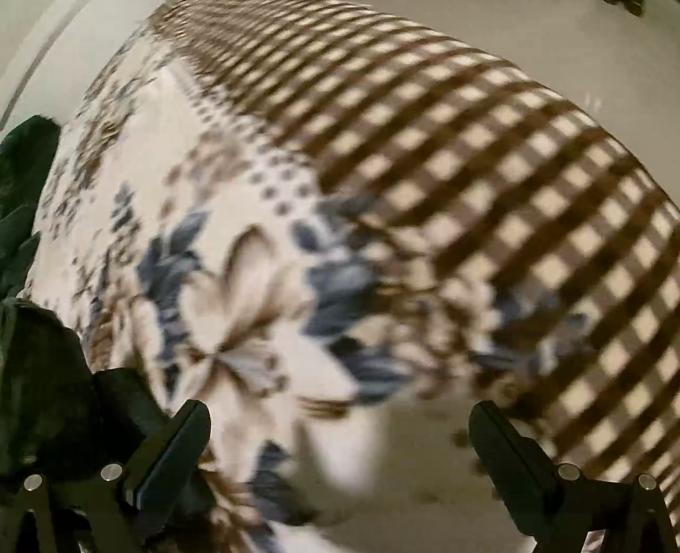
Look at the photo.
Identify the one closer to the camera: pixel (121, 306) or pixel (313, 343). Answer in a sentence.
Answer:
I'd say pixel (313, 343).
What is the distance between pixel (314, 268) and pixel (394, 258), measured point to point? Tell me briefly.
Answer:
About 48 millimeters, straight-line.
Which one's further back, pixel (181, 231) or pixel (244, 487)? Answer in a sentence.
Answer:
Pixel (181, 231) is further.
